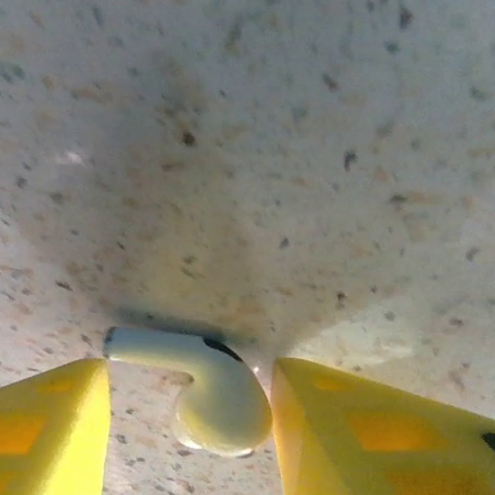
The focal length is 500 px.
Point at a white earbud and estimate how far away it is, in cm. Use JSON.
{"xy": [222, 417], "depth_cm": 8.8}
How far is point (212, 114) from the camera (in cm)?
6.8
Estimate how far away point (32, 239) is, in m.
0.089
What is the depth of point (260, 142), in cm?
6.9
